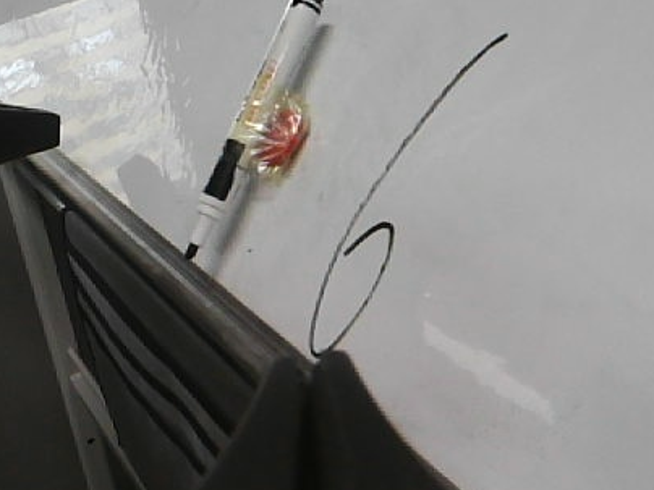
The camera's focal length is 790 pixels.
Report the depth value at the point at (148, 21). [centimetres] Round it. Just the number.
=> 54
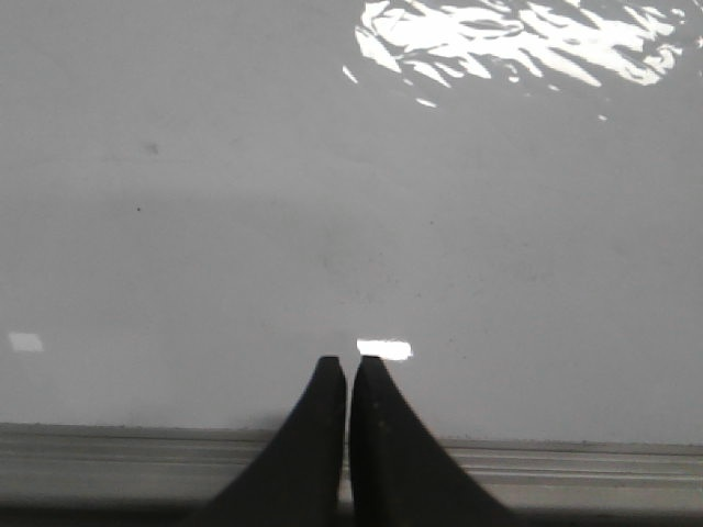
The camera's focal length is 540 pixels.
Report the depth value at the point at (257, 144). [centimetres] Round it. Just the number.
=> 15
